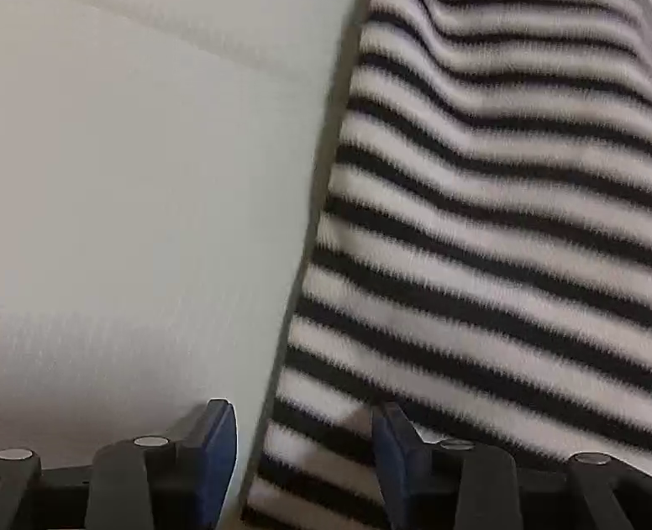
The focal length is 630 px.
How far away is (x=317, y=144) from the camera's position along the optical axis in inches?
7.65

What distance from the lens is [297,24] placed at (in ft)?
0.648

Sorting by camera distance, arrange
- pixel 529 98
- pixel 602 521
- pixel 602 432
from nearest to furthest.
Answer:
pixel 602 521
pixel 602 432
pixel 529 98

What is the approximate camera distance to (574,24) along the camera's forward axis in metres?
0.180

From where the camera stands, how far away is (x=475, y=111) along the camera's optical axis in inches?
7.18

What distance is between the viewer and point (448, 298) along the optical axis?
0.546 feet

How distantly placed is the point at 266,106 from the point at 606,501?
150mm

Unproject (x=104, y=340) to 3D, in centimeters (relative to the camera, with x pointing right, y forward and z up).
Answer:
(-6.0, 16.0, -2.0)

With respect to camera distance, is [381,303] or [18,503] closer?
[18,503]

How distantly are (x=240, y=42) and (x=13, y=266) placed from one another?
98 mm

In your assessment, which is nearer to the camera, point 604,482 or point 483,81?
point 604,482

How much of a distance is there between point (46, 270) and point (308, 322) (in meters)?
0.074

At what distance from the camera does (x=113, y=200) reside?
0.166m

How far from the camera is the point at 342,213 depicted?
173 mm

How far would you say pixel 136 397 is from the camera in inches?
6.37

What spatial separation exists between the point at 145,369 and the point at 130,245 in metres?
0.034

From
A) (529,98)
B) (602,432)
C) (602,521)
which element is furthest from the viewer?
(529,98)

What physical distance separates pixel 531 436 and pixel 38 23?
0.183 metres

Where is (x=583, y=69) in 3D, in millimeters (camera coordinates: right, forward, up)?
(81, 177, 61)

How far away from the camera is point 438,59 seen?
18.6 centimetres

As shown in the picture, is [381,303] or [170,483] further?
[381,303]

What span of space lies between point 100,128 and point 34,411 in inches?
3.18

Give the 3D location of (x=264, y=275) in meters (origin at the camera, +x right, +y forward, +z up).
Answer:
(-0.018, 0.181, -0.003)
